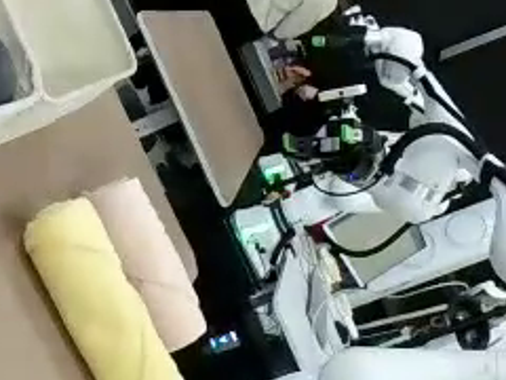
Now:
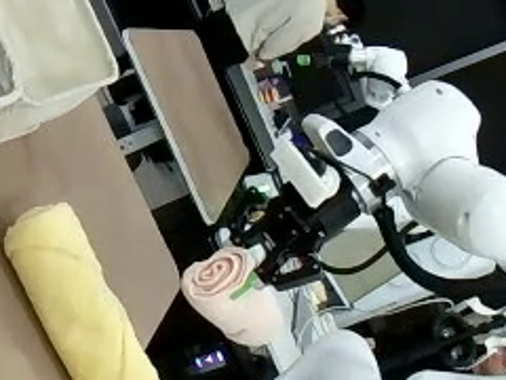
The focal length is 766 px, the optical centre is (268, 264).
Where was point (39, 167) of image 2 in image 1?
[55, 158]
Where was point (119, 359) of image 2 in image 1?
[138, 354]
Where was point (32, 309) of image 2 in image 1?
[52, 304]
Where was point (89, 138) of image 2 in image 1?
[105, 125]
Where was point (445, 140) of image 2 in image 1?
moved
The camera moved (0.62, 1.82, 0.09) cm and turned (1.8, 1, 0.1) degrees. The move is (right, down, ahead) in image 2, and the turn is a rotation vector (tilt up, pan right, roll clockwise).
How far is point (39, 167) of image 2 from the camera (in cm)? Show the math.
In image 1: (55, 158)
Lens distortion: too large to triangulate
Estimated depth: about 86.2 cm
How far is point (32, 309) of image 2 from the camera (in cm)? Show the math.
In image 1: (52, 304)
Lens distortion: too large to triangulate
Estimated depth: about 72.5 cm
